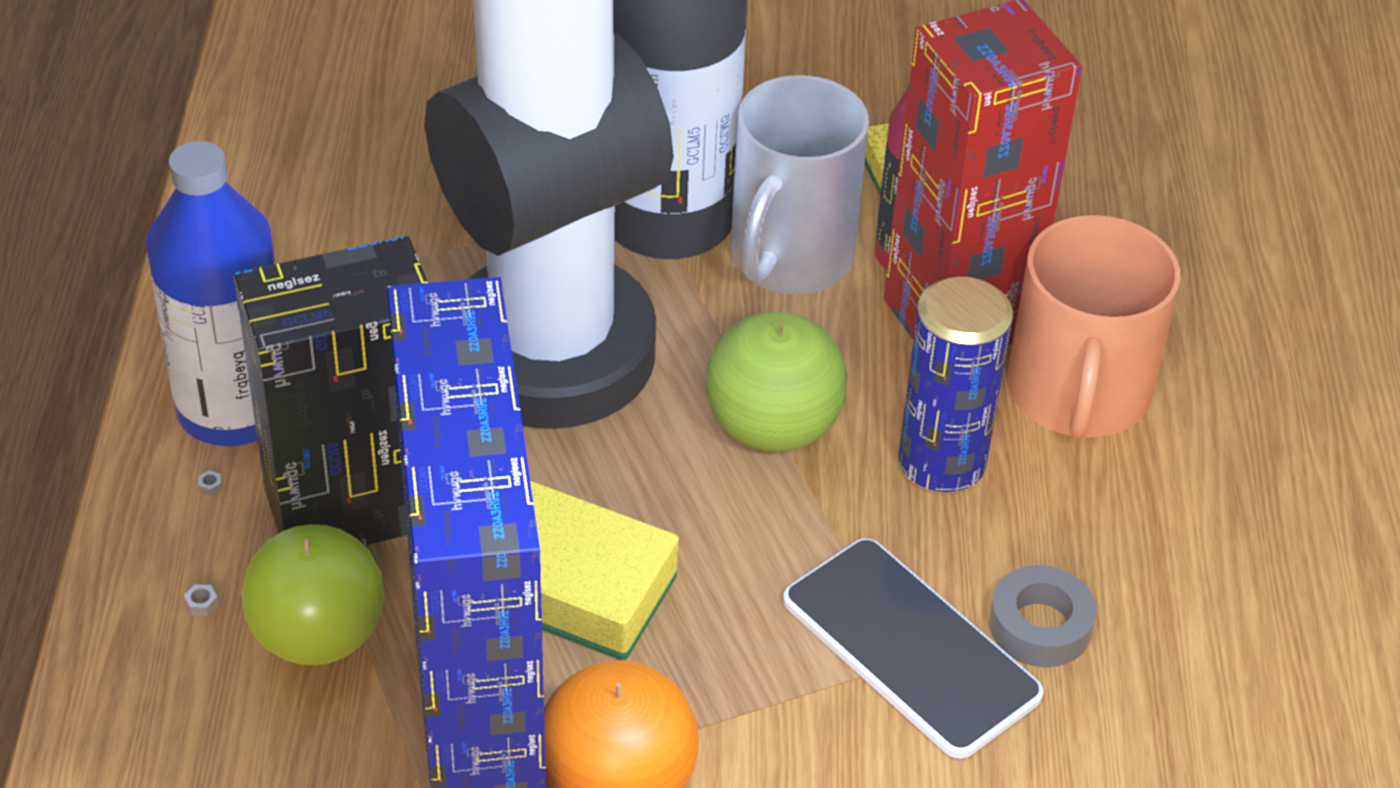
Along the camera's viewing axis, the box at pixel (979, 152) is 142 centimetres out.
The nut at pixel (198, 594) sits 140 centimetres from the camera.
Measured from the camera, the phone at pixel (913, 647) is 138 centimetres away.
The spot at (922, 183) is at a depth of 148 centimetres.
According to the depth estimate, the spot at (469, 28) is 176 centimetres from the camera.
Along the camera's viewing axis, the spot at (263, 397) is 133 centimetres out.
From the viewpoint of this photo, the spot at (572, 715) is 127 centimetres away.
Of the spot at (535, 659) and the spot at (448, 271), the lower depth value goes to the spot at (535, 659).
